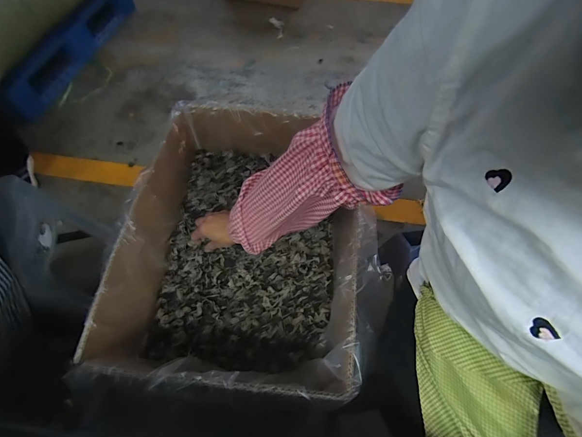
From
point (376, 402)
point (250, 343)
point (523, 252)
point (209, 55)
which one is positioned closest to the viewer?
point (523, 252)

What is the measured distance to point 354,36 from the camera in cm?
162.4

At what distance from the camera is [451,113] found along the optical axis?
7.11 inches

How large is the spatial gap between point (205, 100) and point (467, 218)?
1.381 m

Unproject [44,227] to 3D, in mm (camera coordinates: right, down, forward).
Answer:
(-494, 18, 606)

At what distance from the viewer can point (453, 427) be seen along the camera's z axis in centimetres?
30.9

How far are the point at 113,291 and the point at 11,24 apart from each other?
140.7 cm

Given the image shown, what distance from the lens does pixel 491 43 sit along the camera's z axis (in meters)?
0.149

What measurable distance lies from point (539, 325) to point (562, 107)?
0.133 meters

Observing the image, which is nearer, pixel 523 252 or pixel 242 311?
pixel 523 252

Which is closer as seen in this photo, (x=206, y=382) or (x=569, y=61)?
(x=569, y=61)

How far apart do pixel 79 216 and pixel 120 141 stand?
0.641m

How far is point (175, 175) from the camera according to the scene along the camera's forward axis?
1.988 ft

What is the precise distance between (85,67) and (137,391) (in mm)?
1624

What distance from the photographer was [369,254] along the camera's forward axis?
1.523 ft

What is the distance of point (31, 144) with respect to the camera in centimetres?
112.6

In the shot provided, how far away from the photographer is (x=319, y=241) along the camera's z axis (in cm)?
63.2

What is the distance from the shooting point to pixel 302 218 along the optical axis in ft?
1.458

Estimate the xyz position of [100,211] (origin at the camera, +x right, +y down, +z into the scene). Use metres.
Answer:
(-0.680, -0.025, 1.083)

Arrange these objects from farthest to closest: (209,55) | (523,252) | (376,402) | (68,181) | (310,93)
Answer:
(209,55) → (310,93) → (68,181) → (376,402) → (523,252)

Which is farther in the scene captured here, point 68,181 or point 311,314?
point 68,181

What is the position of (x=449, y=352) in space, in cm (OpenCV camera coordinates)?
(15.9, 13.4, 30.3)

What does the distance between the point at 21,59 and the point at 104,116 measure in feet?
1.182
